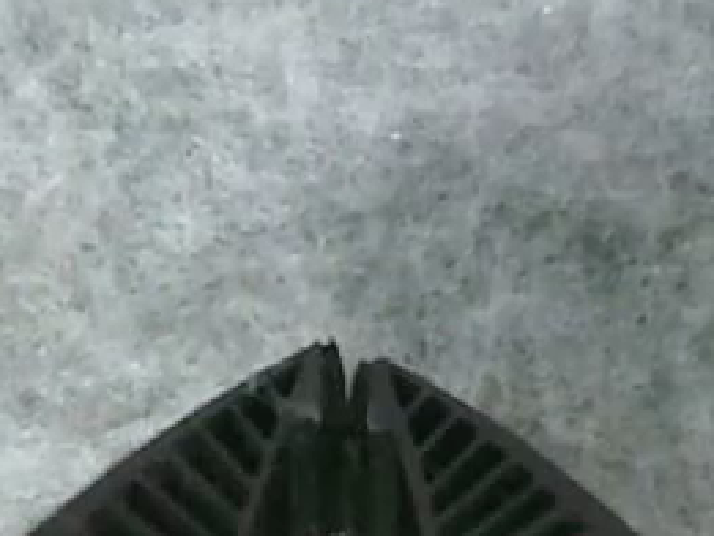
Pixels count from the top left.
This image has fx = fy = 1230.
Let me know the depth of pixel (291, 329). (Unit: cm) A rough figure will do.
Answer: The distance from the camera to pixel (291, 329) is 14 cm.
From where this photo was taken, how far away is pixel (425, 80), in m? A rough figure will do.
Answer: Pixel (425, 80) appears at a camera distance of 0.14 m.
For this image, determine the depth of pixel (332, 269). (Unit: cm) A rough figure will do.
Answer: Relative to the camera, pixel (332, 269) sits at a depth of 14 cm.
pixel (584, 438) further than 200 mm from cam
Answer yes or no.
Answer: No
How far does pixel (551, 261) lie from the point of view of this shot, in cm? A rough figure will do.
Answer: The distance between the lens and pixel (551, 261) is 14 cm.
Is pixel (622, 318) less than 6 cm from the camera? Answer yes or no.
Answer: No
